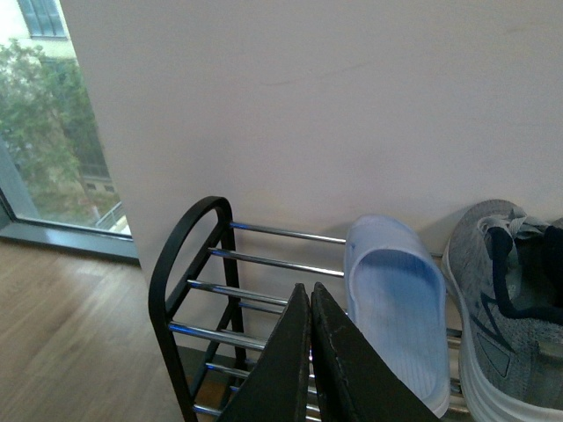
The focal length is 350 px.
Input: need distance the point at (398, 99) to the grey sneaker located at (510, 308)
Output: ~24.6 cm
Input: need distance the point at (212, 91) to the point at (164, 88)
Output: ~6.6 cm
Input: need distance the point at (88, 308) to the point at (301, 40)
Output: ~104.3 cm
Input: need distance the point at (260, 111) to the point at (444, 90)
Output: ~20.8 cm
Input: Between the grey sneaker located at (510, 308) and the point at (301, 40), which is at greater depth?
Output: the point at (301, 40)
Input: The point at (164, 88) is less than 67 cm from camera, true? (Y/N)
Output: Y
